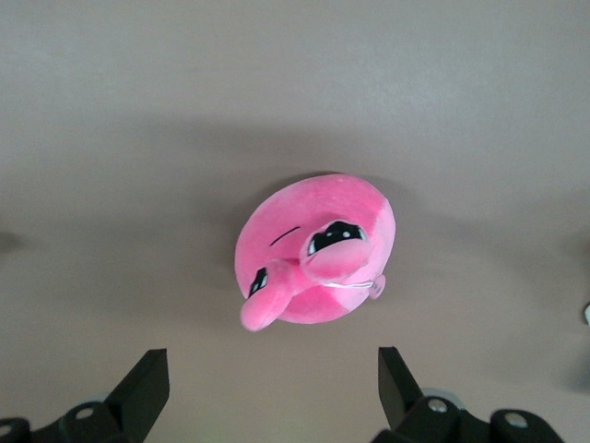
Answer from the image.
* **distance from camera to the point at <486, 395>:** 513mm
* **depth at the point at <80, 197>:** 489mm
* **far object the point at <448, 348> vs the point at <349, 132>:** the point at <448, 348>
